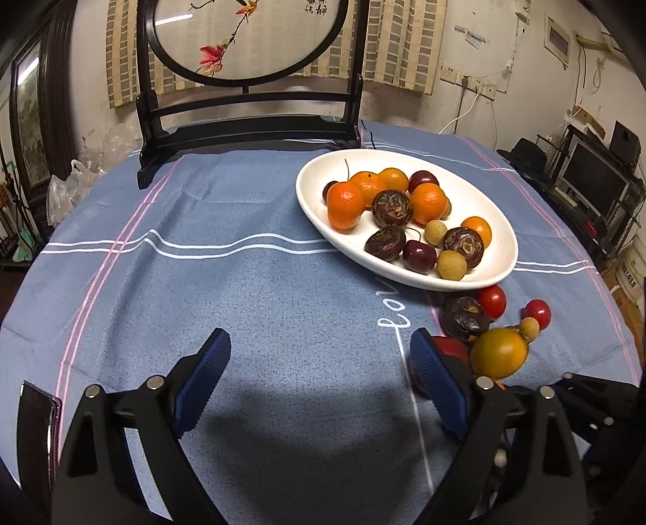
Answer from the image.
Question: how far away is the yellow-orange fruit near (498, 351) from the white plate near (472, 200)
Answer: 0.239 m

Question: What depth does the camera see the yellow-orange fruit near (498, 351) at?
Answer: 0.119 m

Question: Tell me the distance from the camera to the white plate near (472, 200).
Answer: 0.285 m

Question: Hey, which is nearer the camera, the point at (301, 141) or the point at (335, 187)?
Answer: the point at (335, 187)

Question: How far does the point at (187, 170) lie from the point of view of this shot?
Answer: 0.315 m

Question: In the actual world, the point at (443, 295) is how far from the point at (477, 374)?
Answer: 0.080 m

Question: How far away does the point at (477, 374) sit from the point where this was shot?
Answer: 0.129 m

